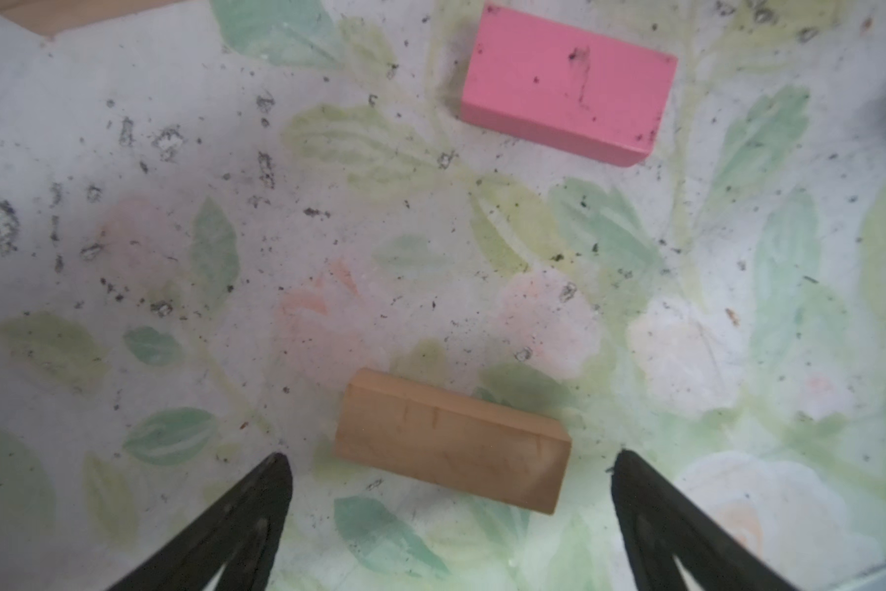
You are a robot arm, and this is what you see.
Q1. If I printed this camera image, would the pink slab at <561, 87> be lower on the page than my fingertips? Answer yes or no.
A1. no

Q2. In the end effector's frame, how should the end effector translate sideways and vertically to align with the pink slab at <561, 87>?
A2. 1.3 inches right; 3.6 inches up

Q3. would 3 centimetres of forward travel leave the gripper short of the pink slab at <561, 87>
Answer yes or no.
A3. yes

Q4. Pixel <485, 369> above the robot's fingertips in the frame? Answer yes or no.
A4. yes

